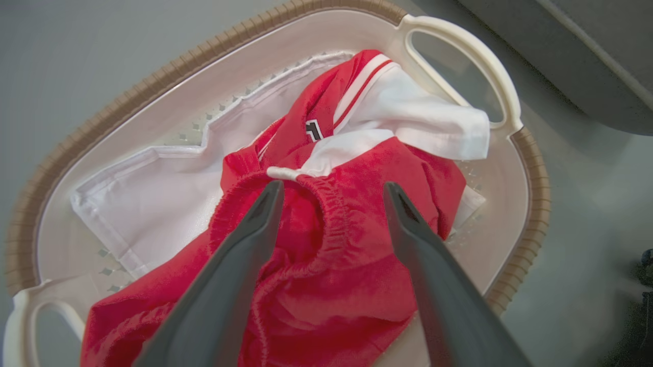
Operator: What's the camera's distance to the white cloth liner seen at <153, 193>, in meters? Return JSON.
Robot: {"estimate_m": 0.195}
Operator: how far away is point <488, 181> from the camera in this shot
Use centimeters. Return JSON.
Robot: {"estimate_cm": 19.0}
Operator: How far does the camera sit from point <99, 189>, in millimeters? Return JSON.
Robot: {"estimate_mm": 162}
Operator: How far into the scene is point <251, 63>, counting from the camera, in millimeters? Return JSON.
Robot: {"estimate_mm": 205}
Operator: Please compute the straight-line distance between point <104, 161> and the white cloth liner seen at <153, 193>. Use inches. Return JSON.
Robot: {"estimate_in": 1.7}
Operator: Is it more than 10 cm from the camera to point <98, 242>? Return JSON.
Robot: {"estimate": true}
